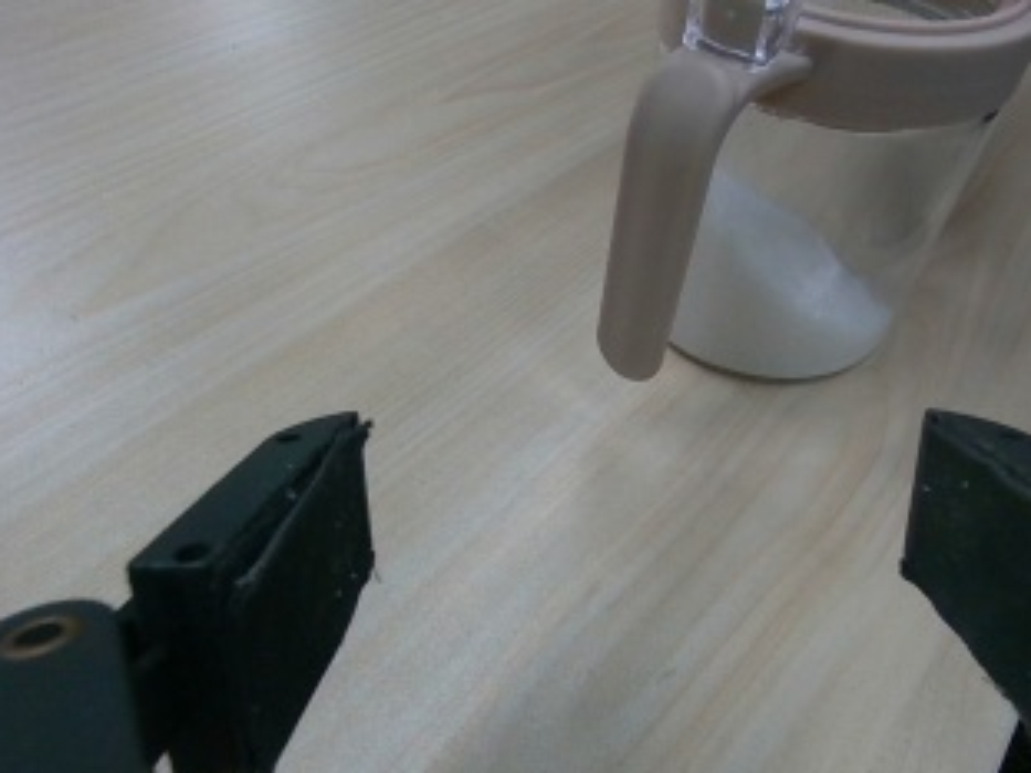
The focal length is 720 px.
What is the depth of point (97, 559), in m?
0.154
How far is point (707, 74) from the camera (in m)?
0.124
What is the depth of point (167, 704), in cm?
6.4
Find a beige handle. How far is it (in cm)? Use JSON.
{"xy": [704, 87], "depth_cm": 12.4}
